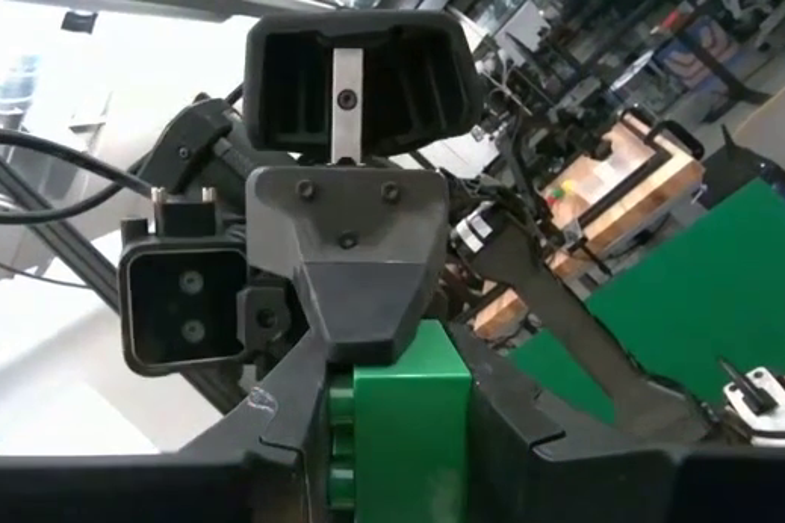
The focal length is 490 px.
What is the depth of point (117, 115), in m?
3.149
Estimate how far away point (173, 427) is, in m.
3.647
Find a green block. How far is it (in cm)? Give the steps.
Position in the image: (413, 392)
Opposite edges: (354, 433), (465, 433)
Span in pixels = 465 - 354 = 111 px
Physical span ~ 1.9 cm
Depth = focal length * physical span / span in pixels = 490 * 1.9 / 111 = 8.4 cm
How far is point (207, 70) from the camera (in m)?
3.317
